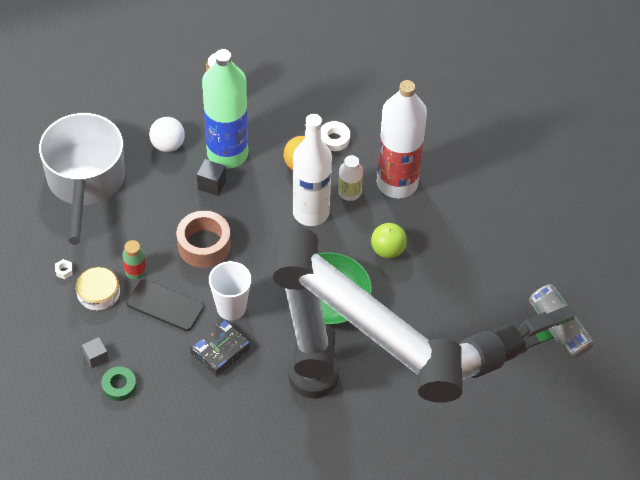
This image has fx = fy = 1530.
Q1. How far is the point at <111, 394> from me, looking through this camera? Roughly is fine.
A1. 2.9 m

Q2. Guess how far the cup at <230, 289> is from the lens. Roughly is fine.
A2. 3.0 m

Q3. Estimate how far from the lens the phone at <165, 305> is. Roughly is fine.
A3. 3.0 m

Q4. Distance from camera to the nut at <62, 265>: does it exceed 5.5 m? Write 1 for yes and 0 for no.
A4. 0

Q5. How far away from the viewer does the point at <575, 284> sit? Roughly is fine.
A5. 3.1 m

